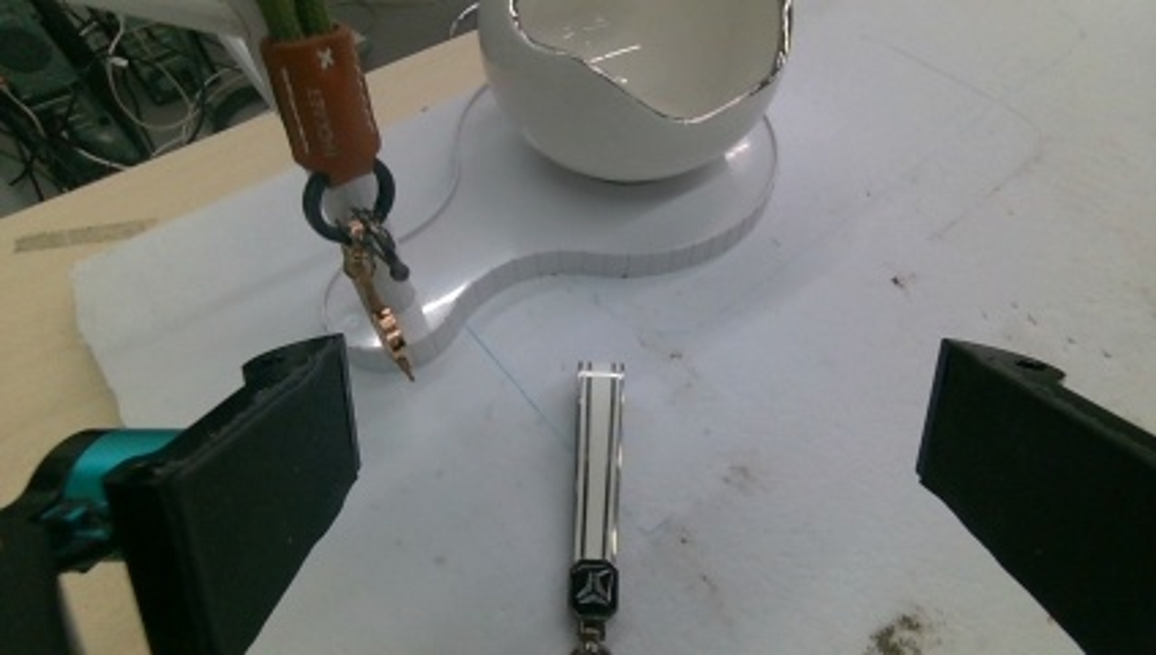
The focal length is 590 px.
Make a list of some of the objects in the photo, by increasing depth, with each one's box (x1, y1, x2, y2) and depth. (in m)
brown leather keychain: [262, 25, 382, 186], 0.146 m
white ceramic bowl: [480, 0, 791, 183], 0.217 m
silver metal keychain: [570, 363, 624, 655], 0.221 m

